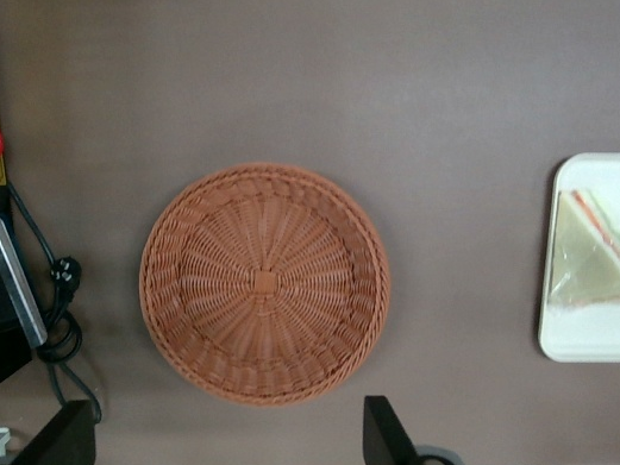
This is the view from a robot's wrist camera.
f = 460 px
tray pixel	[601, 343]
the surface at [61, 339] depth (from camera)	23.1 in
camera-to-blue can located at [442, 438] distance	Not in view
